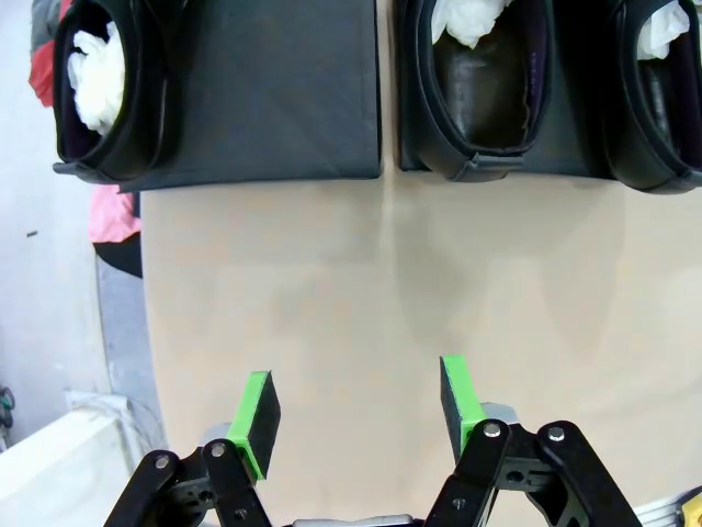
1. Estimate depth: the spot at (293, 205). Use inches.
About 13.5 inches from the camera.
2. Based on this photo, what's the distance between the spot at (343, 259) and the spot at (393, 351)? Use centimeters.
I get 9.3 centimeters.
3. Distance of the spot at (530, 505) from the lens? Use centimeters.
Its depth is about 35.3 centimeters.
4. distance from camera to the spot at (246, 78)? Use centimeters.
Maybe 25.3 centimeters.
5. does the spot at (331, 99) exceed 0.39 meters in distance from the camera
No
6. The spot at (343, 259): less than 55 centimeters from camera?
Yes
